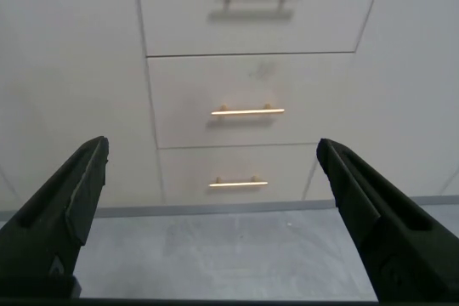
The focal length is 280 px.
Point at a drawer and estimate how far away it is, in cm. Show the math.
Position in the image: (192, 26)
Endpoints: (144, 28), (362, 28)
Size in pixels = 362 - 144 = 218 px
True size ≈ 40.7 cm
Distance from the camera = focal length · true size / size in pixels = 280 · 40.7 / 218 = 52.3 cm
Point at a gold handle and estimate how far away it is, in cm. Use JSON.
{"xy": [268, 110], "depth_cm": 61.9}
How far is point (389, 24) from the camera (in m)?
0.52
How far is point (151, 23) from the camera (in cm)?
49.0
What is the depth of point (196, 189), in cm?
78.6
